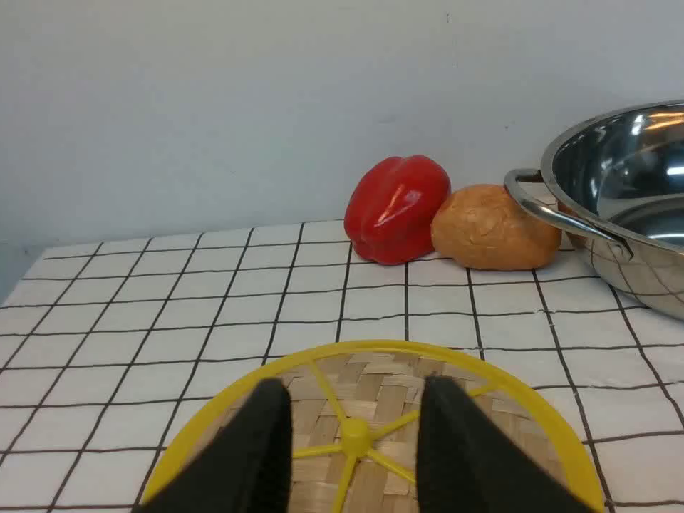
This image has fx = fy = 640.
Let me know whether the point at (546, 221) is farther from the camera than 200 mm. Answer yes or no. yes
depth of the point at (408, 170) relative to the point at (428, 484), how much more
[mm] Roughly is fine. Leave out the unit. 394
How far into the scene is the point at (636, 157), counting from the camera in mm? Roughly is fine. Leave out the unit. 526
Where along the depth axis is the point at (657, 137), counting from the camera in mm? Roughly is fine. Leave out the unit. 521
how much behind the point at (43, 378) is the point at (444, 144)
[mm] Roughly is fine. Leave out the unit. 117
The point at (546, 221) and the point at (636, 157): distance in mm? Roughly is fine. Leave out the unit. 157
